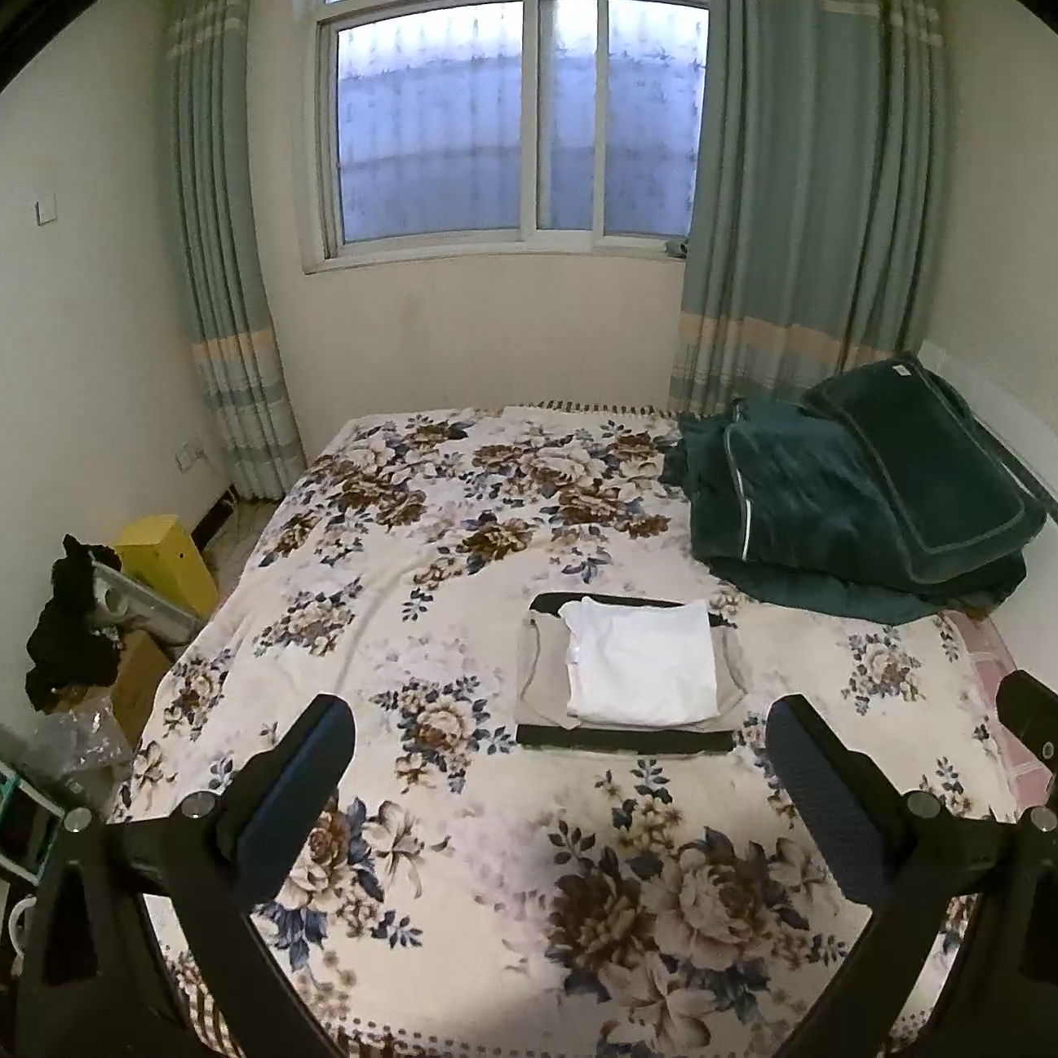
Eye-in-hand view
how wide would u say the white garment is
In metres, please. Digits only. 0.227
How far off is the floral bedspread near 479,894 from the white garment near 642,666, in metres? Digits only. 0.425
